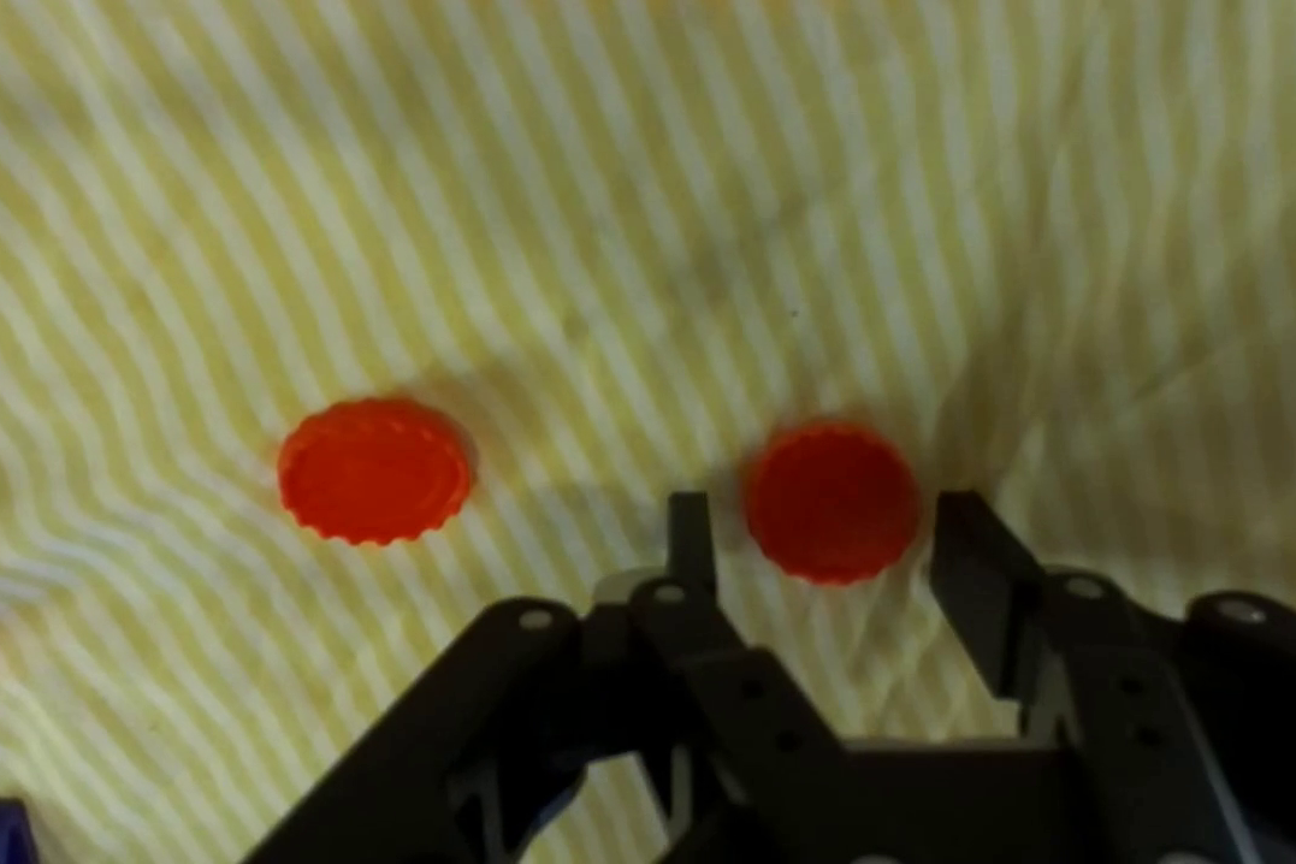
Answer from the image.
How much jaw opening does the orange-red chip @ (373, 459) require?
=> 3.2 cm wide.
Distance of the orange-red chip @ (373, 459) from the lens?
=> 14.7 cm.
